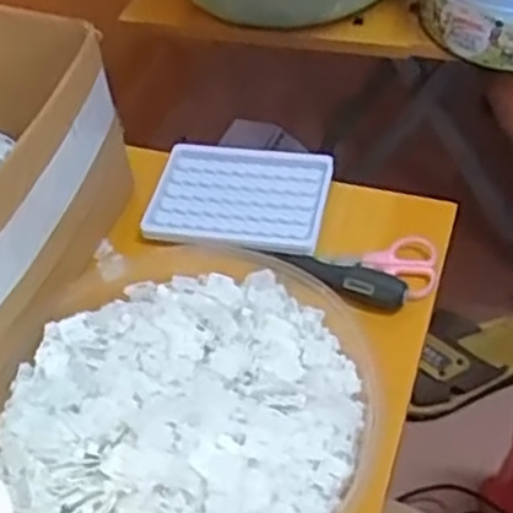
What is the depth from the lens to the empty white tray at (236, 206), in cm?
63.6
